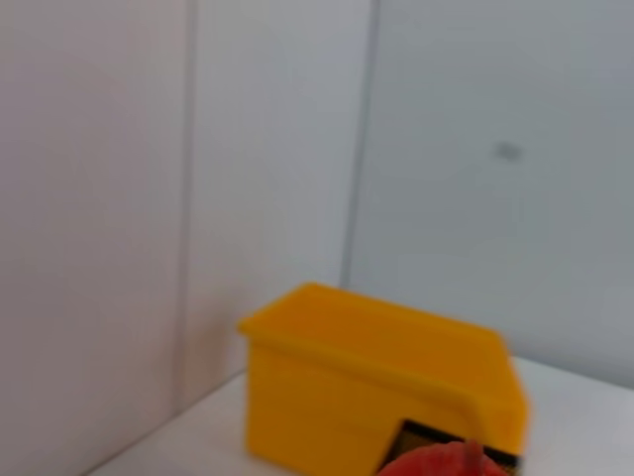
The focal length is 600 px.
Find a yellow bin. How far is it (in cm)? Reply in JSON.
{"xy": [376, 392], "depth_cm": 43.1}
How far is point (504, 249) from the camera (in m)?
0.806
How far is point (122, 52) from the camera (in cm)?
41.0
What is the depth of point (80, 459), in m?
0.449
